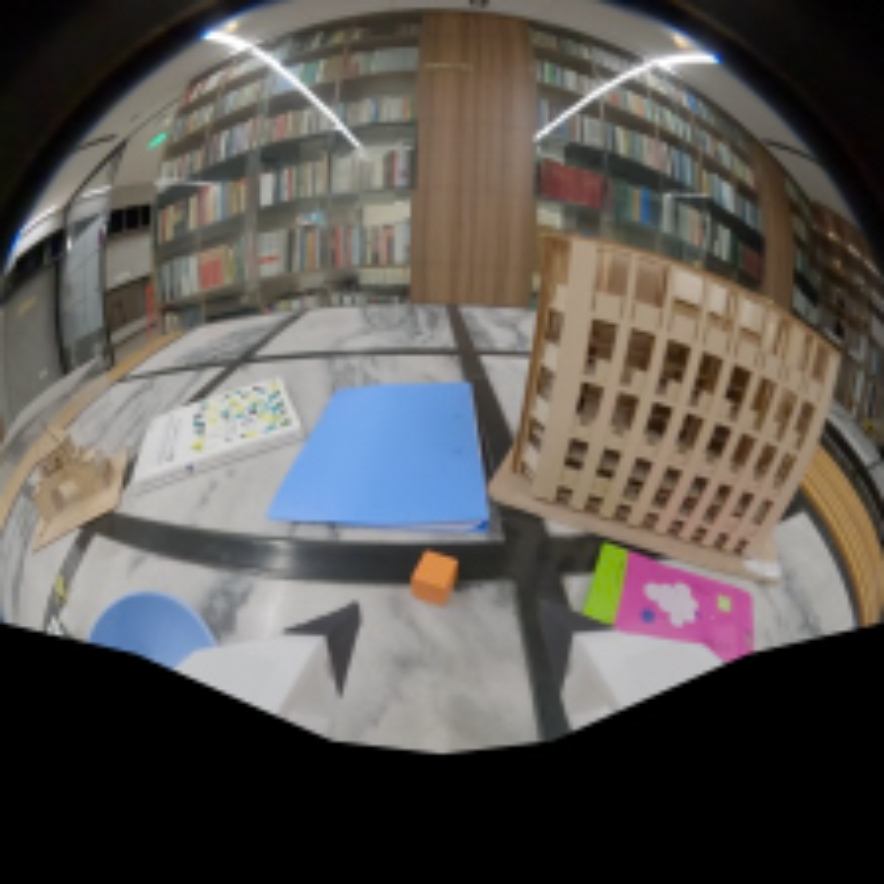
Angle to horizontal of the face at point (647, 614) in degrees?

1°

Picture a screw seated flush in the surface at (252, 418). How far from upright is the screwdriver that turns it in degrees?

1°

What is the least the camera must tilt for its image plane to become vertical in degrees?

33°

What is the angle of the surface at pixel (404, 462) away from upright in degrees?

87°

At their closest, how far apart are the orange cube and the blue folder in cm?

5.4 cm

